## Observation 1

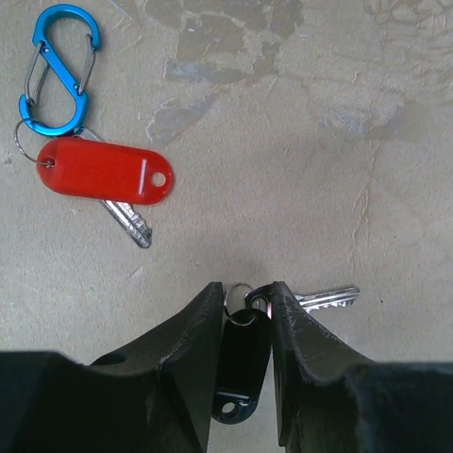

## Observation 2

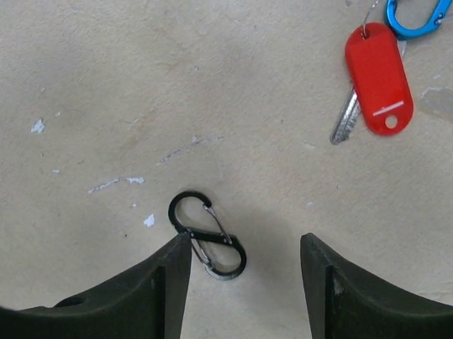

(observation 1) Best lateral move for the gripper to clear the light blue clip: right.
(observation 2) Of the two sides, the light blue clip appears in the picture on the right.
